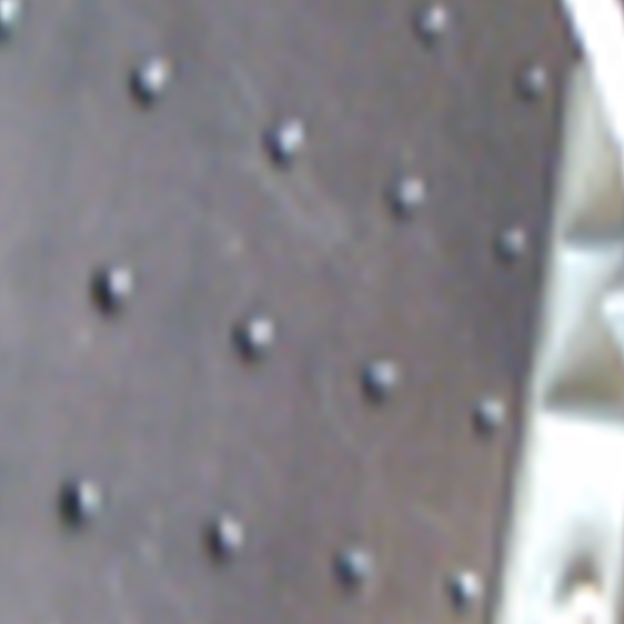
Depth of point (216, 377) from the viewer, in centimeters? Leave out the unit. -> 16.6
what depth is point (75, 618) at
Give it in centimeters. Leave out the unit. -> 15.4
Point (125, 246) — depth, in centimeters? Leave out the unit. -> 15.9
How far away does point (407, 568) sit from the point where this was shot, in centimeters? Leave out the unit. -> 18.4
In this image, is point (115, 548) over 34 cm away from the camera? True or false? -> False
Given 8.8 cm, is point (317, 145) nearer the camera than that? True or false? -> False
